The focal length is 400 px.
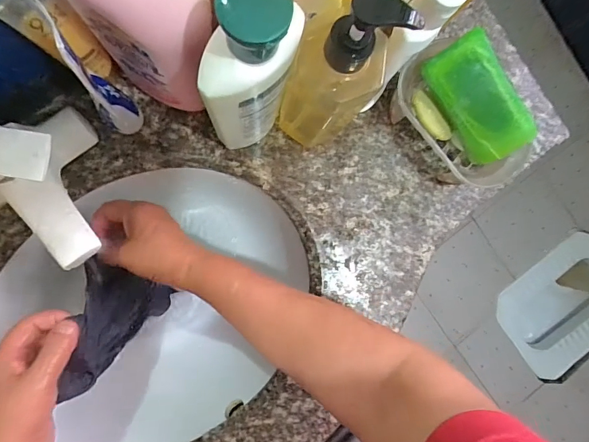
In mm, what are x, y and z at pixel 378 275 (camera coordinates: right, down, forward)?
(92, 60, 434)

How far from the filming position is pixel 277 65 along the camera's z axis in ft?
0.813

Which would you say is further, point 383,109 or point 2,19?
point 383,109

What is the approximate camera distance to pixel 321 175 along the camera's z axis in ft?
1.411

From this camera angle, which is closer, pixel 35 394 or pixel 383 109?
pixel 35 394

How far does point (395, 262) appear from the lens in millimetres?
439

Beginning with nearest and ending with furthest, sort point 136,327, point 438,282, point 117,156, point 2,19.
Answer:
point 2,19 → point 117,156 → point 136,327 → point 438,282

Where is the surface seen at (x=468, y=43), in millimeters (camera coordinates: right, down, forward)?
(157, -160, 360)

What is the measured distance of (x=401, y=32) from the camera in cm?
28.6

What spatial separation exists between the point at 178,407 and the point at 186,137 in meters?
0.330

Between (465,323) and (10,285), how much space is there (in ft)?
3.841

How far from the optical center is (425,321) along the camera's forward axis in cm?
118.5

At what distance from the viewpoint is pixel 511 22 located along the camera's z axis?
36.43 inches

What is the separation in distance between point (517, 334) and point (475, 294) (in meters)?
0.225

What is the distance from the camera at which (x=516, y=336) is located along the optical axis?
126.9 centimetres

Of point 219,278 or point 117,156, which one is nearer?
point 219,278

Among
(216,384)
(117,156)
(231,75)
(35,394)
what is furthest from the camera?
(216,384)

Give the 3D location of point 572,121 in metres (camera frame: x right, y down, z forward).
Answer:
(0.806, -0.289, 1.144)

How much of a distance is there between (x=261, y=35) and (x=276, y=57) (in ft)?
0.128

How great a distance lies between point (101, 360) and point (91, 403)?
0.115 m

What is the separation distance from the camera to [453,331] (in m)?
1.222

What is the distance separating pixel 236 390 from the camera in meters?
0.499

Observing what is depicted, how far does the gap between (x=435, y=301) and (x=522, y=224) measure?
0.343 meters
